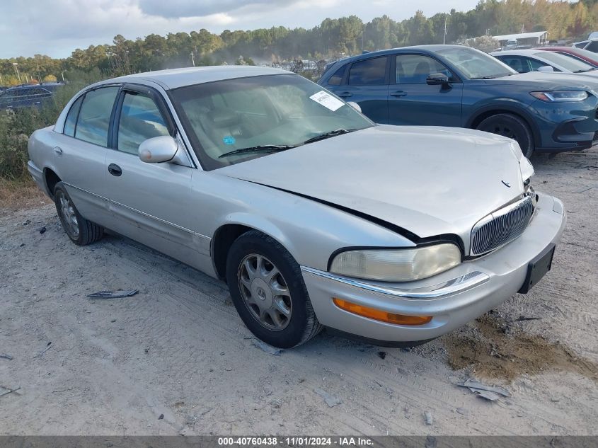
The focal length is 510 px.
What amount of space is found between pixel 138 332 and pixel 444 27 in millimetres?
82998

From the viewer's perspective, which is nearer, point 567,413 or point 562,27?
point 567,413

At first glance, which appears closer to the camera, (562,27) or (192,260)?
(192,260)

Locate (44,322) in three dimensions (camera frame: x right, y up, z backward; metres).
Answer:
(-1.89, -0.73, -3.76)

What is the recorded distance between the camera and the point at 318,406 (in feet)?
8.59

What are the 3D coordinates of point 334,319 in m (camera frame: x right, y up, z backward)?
(0.19, -0.50, -2.66)

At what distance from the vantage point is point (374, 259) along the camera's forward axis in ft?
8.03

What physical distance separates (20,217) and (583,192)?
6733 mm

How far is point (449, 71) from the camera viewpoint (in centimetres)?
691

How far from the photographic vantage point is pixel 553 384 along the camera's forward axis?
2.60m

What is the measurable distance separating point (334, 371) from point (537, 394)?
105 cm

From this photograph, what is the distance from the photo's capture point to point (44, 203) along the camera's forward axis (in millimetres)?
7098

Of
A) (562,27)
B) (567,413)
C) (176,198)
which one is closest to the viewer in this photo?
(567,413)

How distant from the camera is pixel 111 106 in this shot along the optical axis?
14.0 ft

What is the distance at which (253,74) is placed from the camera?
161 inches

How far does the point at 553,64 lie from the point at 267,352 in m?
8.63

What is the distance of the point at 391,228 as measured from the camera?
2461mm

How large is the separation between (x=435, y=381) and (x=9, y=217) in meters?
5.94

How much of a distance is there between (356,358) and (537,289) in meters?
1.46

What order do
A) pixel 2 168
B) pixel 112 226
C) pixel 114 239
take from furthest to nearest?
pixel 2 168 > pixel 114 239 > pixel 112 226

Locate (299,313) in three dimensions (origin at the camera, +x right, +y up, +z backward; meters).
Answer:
(0.00, -0.50, -2.81)

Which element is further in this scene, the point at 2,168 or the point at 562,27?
the point at 562,27

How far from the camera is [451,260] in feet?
8.33
